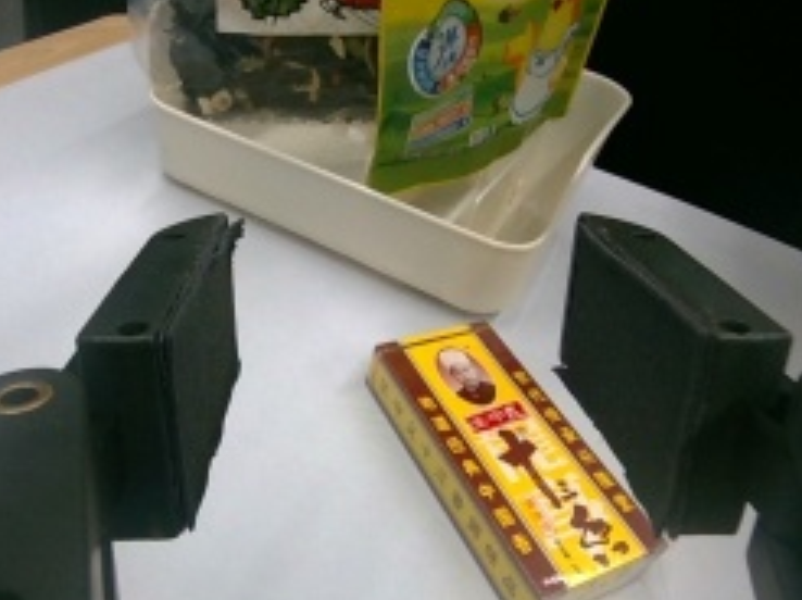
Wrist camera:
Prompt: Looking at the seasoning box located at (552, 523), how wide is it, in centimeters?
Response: Approximately 6.1 centimeters.

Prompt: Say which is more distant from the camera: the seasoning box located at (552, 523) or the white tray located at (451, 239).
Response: The farther one is the white tray.

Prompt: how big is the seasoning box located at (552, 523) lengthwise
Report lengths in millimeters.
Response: It measures roughly 120 millimeters.

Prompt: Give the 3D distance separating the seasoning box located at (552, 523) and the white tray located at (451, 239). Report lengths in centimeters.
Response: Just about 13.6 centimeters.

